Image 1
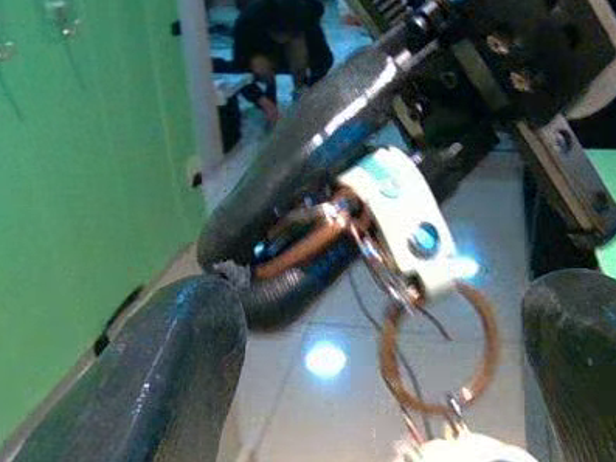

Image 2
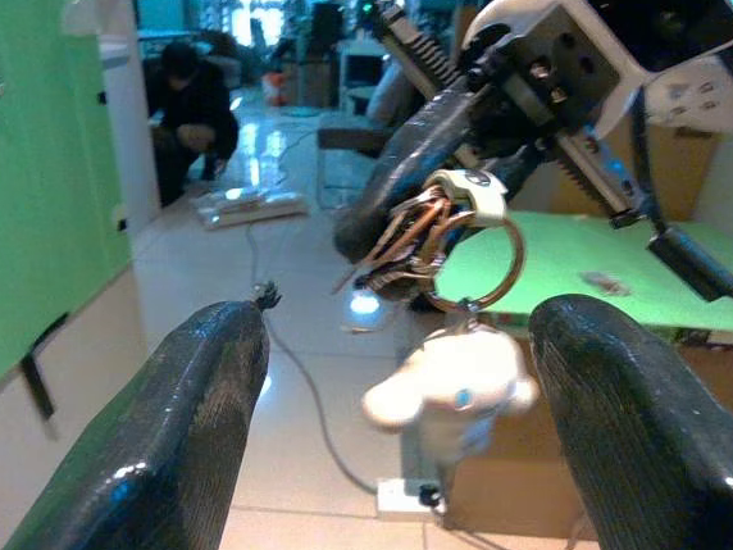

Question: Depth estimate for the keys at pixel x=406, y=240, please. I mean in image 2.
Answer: 13.0 cm

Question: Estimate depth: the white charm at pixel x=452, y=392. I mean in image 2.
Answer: 13.8 cm

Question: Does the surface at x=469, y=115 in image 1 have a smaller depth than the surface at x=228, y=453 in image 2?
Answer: No

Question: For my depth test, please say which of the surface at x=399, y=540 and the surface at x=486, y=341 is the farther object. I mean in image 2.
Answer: The surface at x=399, y=540

